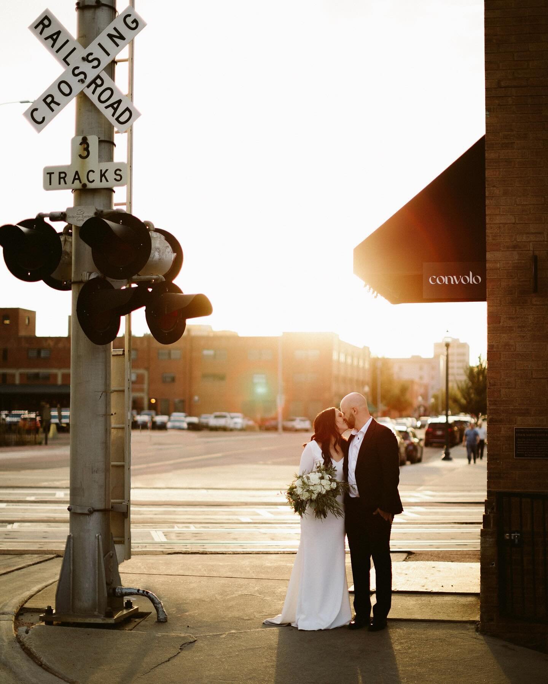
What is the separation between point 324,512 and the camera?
22.3 ft

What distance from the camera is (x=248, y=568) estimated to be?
9.39 meters

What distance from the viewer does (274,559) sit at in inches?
400

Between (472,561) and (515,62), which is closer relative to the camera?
(515,62)

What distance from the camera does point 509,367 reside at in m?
6.88

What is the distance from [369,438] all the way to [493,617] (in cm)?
175

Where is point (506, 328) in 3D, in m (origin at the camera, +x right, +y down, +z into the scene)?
(2.00, -0.12, 6.92)

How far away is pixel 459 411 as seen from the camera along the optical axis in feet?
262

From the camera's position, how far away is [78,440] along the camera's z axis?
6.65 meters

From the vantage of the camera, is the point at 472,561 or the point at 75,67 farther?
the point at 472,561

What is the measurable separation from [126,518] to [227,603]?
51.5 inches

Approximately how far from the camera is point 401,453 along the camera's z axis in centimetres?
3222

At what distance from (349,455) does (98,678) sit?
2.80 m

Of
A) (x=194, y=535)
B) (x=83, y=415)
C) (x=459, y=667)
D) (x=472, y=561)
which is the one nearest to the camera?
(x=459, y=667)

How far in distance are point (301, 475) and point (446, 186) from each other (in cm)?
383

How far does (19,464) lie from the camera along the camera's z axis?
2920cm

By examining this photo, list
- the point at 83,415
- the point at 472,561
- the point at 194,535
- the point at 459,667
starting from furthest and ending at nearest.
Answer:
the point at 194,535 → the point at 472,561 → the point at 83,415 → the point at 459,667

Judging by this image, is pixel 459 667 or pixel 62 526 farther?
pixel 62 526

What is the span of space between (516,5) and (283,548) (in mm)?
7493

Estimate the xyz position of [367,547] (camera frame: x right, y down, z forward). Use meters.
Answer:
(0.81, 1.79, 6.98)

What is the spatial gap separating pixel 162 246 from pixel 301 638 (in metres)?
3.35

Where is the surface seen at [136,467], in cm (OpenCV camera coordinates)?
(-481, 442, 2814)

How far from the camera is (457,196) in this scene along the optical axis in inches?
352
